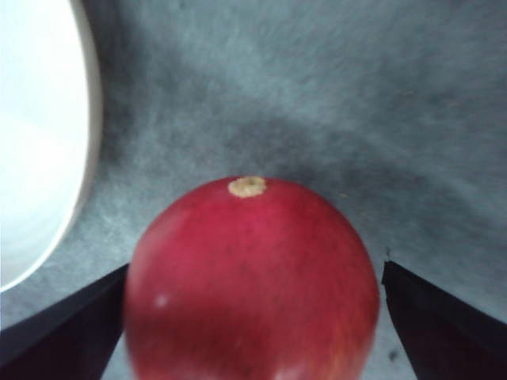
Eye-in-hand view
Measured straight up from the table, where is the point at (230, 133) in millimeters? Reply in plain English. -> The point at (230, 133) is 0 mm above the table.
